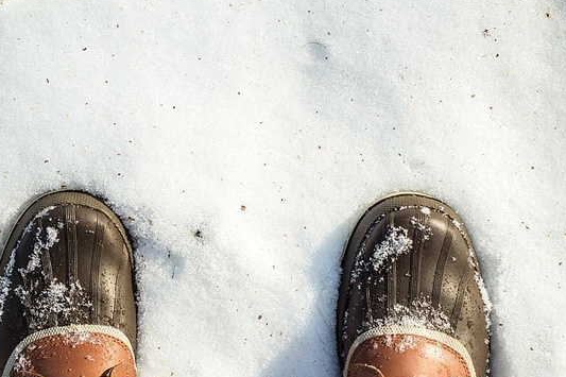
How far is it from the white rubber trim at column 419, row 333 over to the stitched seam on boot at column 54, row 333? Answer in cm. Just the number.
26.7
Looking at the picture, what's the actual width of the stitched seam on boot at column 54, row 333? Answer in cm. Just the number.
8.6
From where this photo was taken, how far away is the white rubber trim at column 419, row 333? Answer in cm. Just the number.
67.3
